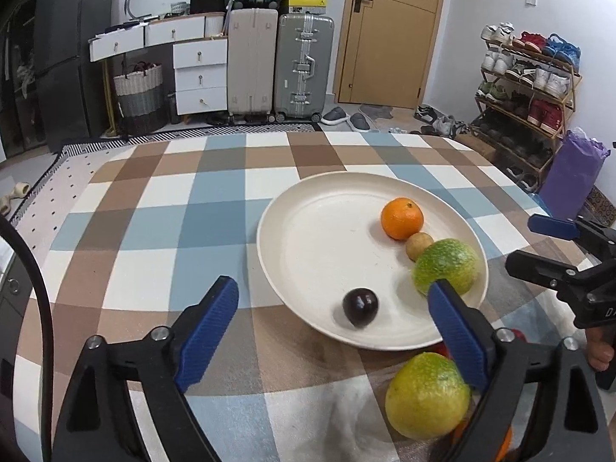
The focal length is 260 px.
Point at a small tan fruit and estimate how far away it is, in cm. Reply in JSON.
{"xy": [419, 241], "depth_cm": 21.1}
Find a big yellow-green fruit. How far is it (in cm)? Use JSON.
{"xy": [452, 260], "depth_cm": 16.6}
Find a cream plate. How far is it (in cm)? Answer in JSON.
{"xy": [324, 245], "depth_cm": 22.8}
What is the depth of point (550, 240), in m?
0.28
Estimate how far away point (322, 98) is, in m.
1.63
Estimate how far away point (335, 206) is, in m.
0.27
